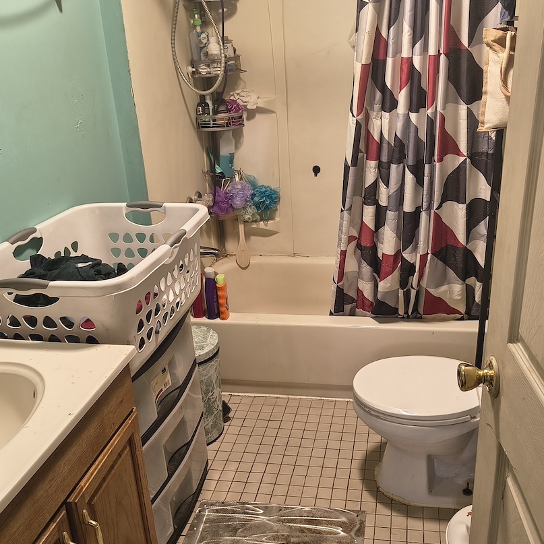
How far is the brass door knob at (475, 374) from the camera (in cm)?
98.5
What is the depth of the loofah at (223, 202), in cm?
291.4
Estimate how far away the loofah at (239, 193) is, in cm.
288.5
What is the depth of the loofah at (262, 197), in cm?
294.4
